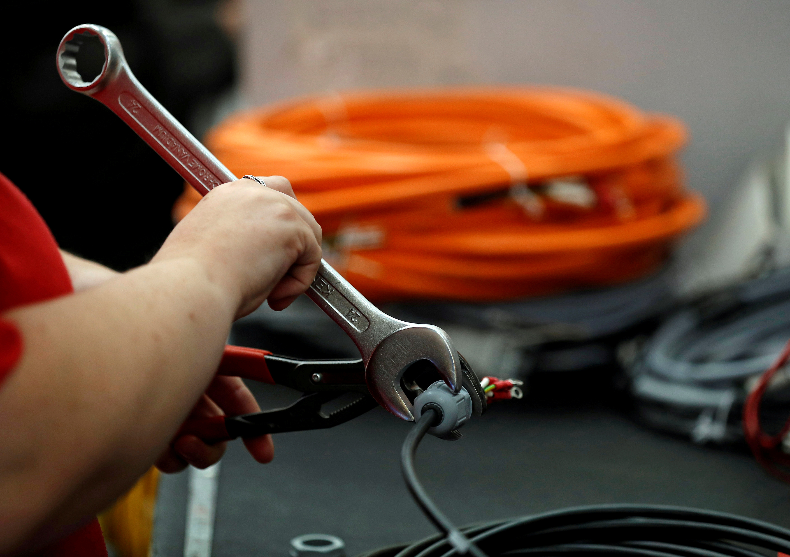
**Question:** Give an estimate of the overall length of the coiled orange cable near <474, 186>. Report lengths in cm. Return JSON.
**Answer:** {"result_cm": 50.0}

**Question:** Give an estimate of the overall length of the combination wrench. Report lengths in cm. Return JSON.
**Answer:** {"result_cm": 25.5}

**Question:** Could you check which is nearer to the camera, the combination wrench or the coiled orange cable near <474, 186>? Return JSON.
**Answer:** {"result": "combination wrench"}

